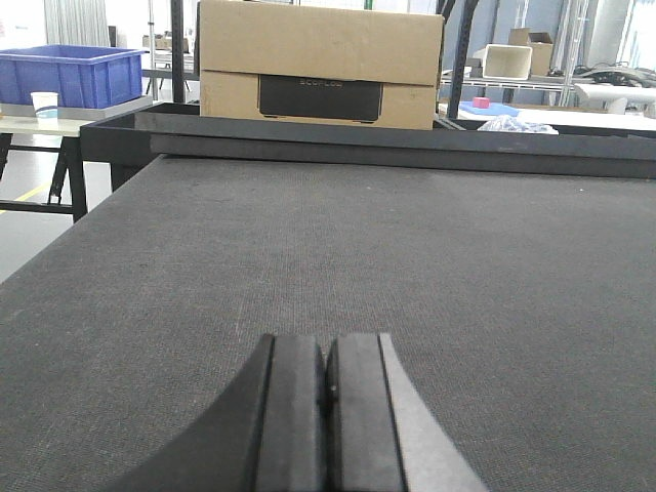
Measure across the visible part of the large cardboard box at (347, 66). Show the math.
Physical size ≈ 44.9 cm
Endpoints: (200, 57), (439, 72)
Size in the image = sqrt((439 - 200)^2 + (72 - 57)^2) = 239 px
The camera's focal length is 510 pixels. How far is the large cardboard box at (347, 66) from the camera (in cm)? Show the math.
Depth = focal length * physical size / size in the image = 510 * 44.9 / 239 = 95.8 cm
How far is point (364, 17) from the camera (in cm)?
93.5
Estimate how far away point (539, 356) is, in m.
0.402
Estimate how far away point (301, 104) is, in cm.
96.2
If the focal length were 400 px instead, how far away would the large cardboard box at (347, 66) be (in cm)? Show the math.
Depth = focal length * physical size / size in the image = 400 * 44.9 / 239 = 75.1 cm
